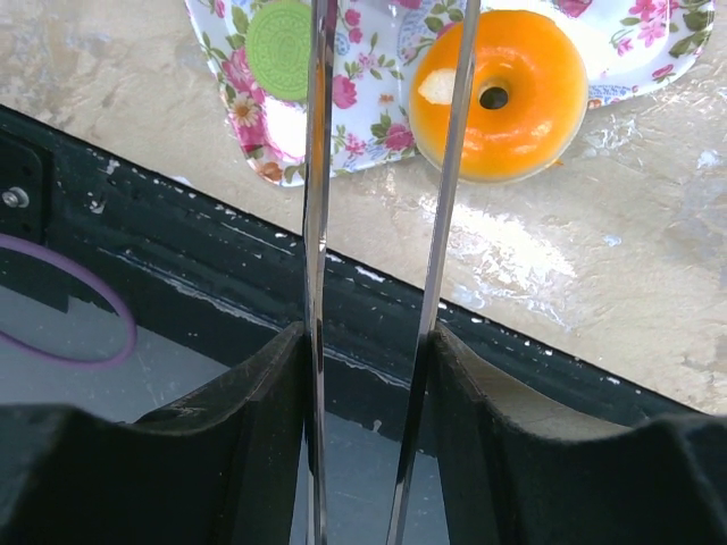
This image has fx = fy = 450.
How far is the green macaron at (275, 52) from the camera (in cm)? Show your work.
Actual size ≈ 3.2 cm
Endpoints: (245, 52), (310, 52)
Size in pixels = 310 - 245 = 65 px
Depth = focal length · actual size / size in pixels = 450 · 3.2 / 65 = 22.2 cm
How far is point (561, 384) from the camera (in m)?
0.27
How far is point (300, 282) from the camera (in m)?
0.27
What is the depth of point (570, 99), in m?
0.17
